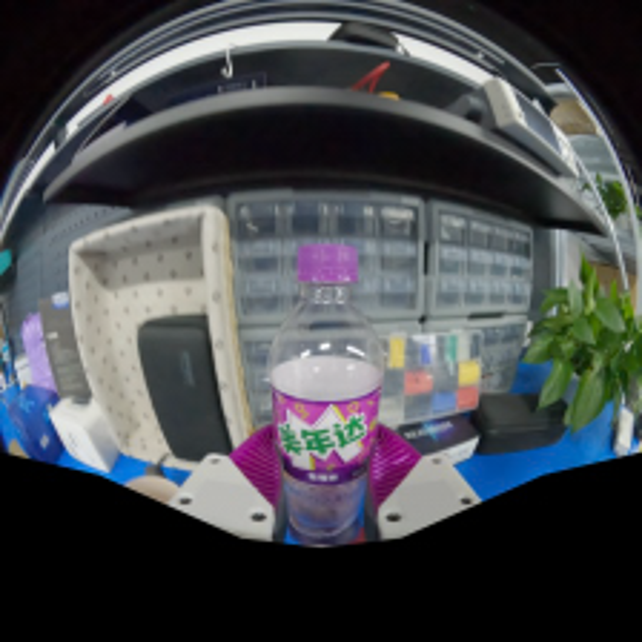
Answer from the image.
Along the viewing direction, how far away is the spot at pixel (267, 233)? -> Approximately 31.0 cm
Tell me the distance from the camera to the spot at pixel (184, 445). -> Approximately 27.7 cm
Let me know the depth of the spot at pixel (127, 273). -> Approximately 28.0 cm
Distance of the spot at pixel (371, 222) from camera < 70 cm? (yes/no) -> Yes
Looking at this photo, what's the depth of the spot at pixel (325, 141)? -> Approximately 26.0 cm
